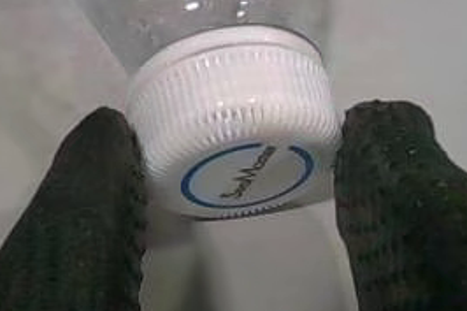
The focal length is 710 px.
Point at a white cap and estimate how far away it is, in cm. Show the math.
Location: (229, 108)
Endpoints: (142, 142), (332, 99)
Size in the image = sqrt((332 - 142)^2 + (142 - 99)^2) = 195 px
Actual size ≈ 2.7 cm
Depth = focal length * actual size / size in the image = 710 * 2.7 / 195 = 9.8 cm
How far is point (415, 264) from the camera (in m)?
0.07
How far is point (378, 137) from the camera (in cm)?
8.7
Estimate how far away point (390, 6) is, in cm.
14.7
